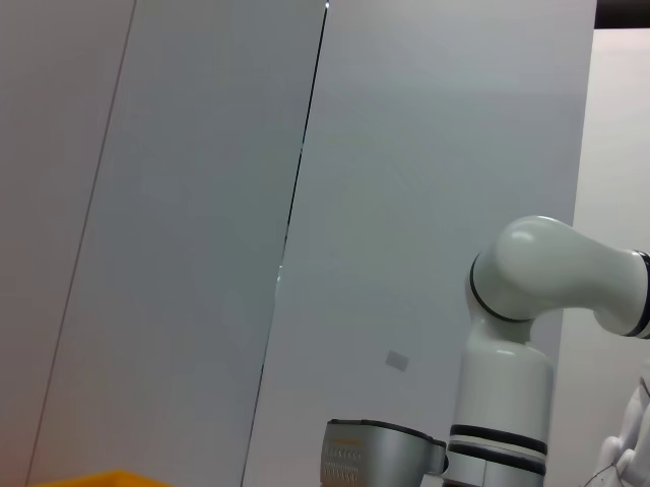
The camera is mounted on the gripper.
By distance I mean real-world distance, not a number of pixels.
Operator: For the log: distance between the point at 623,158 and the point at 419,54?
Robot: About 78.3 inches
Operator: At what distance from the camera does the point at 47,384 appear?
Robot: About 21.3 inches
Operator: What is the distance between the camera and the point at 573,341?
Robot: About 97.4 inches
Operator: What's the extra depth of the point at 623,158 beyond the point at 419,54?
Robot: About 65.1 inches
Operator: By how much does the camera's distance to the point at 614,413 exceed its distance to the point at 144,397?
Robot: About 67.0 inches
